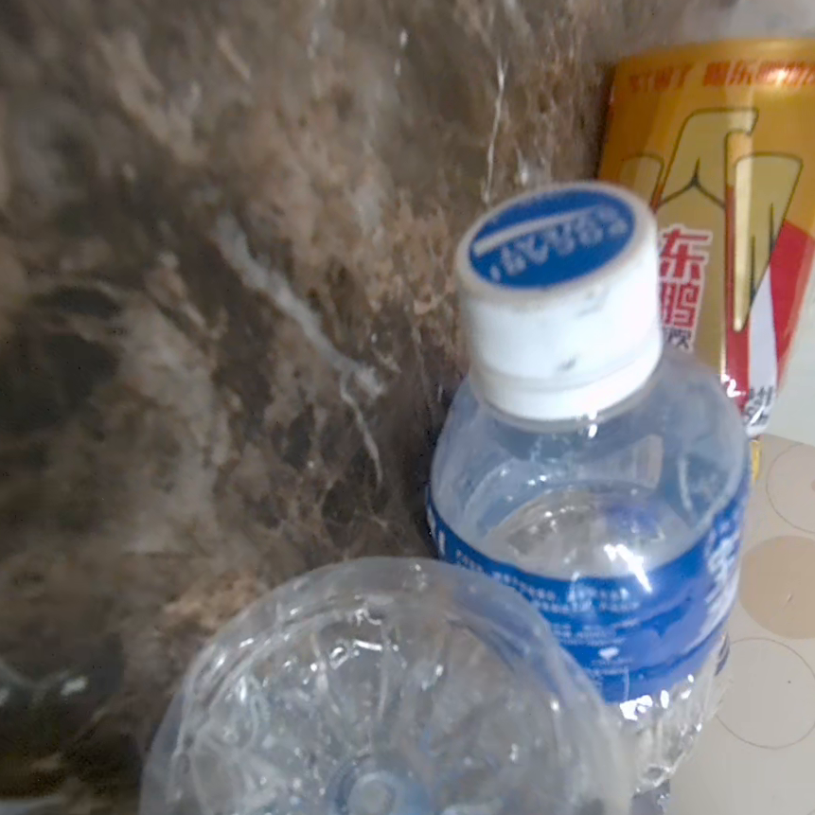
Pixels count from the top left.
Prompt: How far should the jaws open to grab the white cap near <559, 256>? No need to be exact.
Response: Approximately 3cm.

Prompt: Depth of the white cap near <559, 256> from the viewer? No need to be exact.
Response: Close to 9cm.

